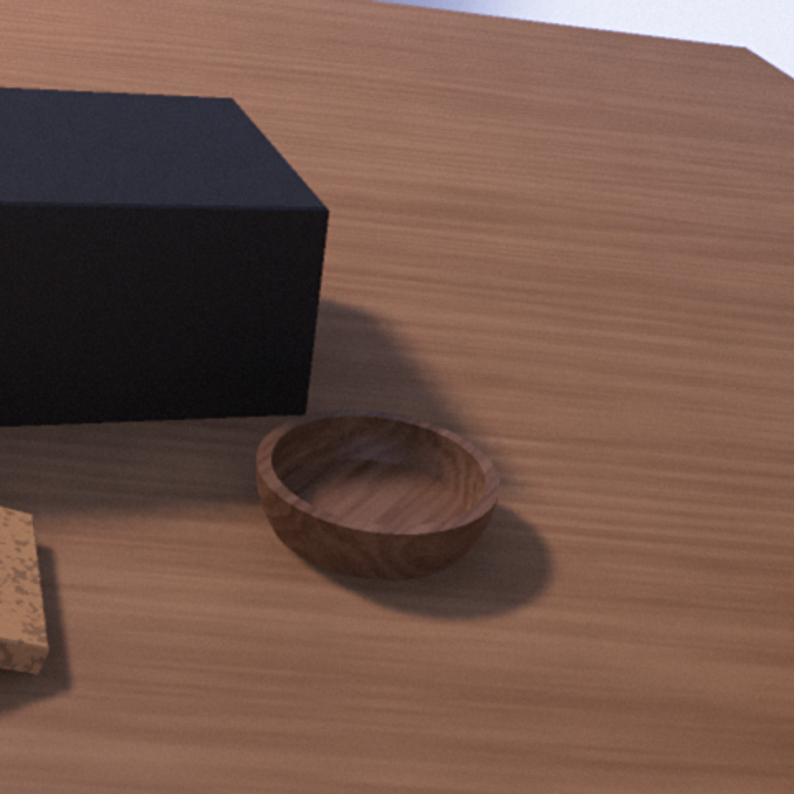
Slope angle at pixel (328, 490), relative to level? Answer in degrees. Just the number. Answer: 0
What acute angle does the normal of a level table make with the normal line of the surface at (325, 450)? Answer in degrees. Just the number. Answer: 72
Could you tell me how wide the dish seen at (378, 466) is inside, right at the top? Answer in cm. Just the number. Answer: 5.5
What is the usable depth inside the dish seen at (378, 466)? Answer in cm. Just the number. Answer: 1.2
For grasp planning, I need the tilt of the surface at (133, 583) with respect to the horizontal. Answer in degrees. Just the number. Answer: 0
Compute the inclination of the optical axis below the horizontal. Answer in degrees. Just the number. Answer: 26
